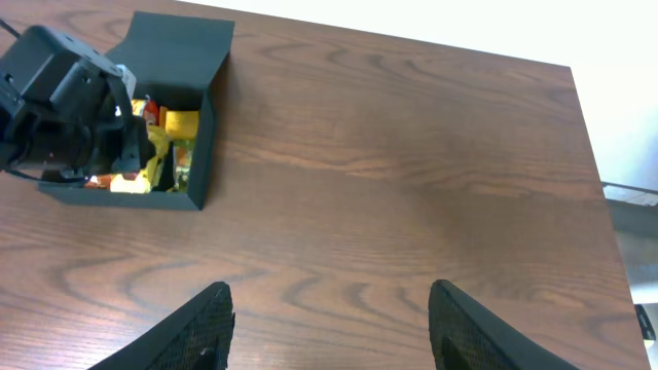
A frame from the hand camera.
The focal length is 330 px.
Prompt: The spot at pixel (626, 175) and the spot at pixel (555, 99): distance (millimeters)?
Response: around 697 mm

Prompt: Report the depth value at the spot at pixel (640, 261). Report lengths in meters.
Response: around 1.239 m

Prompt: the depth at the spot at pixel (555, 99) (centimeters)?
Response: around 71.2 cm

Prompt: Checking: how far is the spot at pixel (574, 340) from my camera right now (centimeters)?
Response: around 51.7 cm

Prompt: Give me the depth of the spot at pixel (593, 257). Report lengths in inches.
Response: around 22.7 in

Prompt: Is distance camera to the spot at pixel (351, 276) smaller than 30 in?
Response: yes

